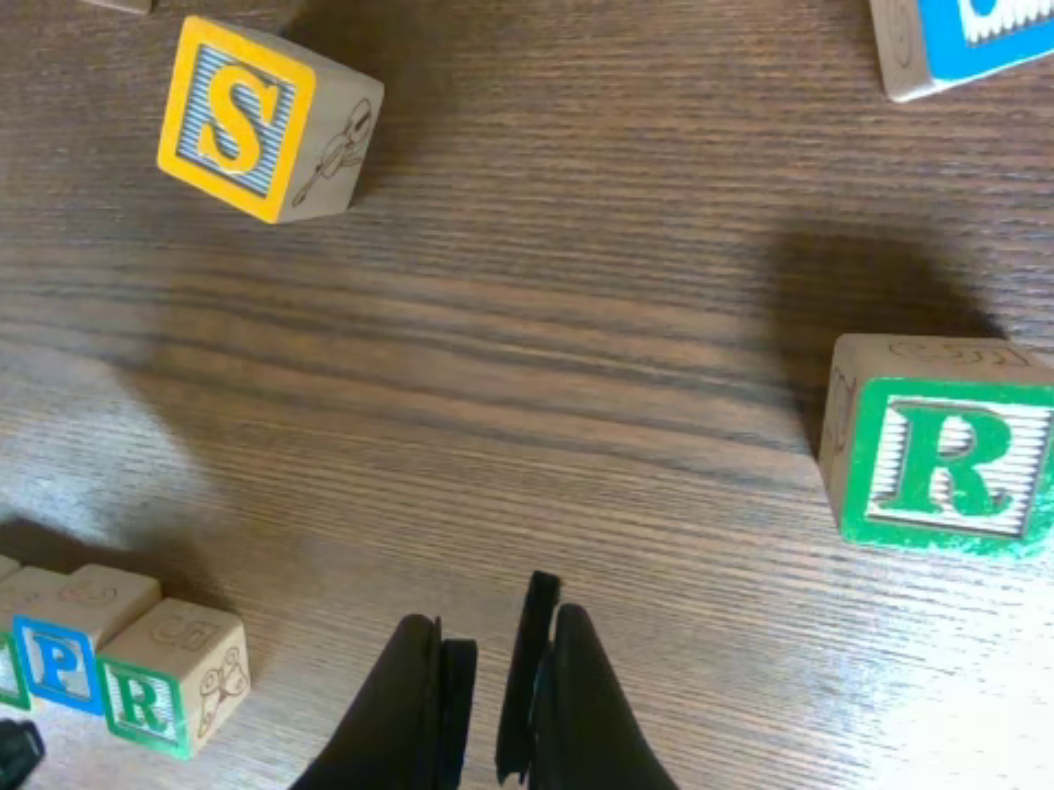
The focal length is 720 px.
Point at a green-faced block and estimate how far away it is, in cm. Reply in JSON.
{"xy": [951, 424], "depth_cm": 11.3}
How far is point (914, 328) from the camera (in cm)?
13.7
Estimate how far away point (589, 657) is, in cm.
7.6
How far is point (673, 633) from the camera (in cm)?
17.4
